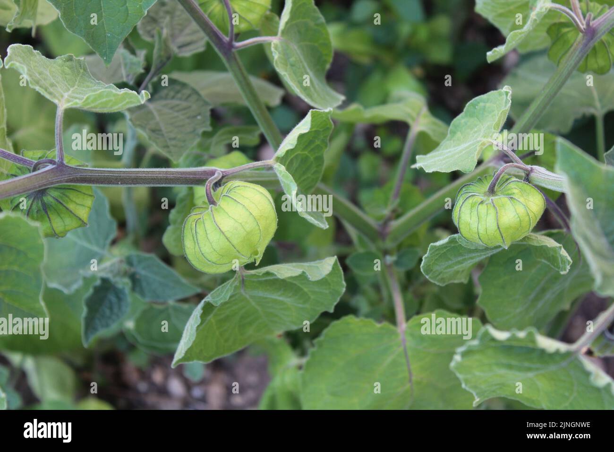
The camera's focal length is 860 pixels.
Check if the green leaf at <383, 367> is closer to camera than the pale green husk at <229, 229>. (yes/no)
no
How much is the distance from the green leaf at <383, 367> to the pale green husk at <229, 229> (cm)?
11.9 centimeters
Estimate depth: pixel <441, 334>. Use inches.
13.8 inches
